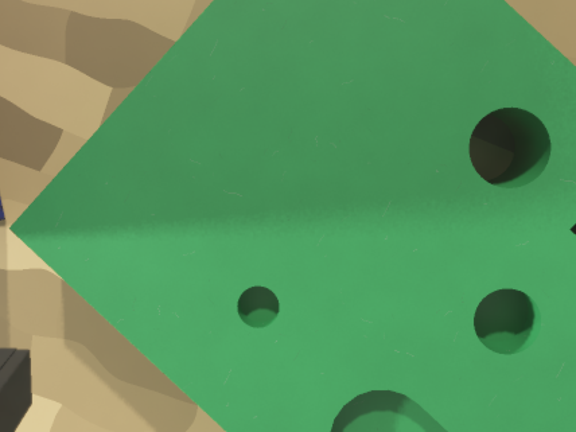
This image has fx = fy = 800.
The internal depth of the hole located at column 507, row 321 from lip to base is 0.8 in.
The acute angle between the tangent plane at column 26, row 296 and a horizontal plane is 0 deg.
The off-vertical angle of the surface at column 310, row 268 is 90 deg.
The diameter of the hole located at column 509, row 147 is 1.1 in.
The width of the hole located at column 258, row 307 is 0.6 in.
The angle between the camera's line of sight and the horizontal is 84 deg.
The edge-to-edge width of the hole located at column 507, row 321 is 0.9 in.
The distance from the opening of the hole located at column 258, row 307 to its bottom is 0.4 in.
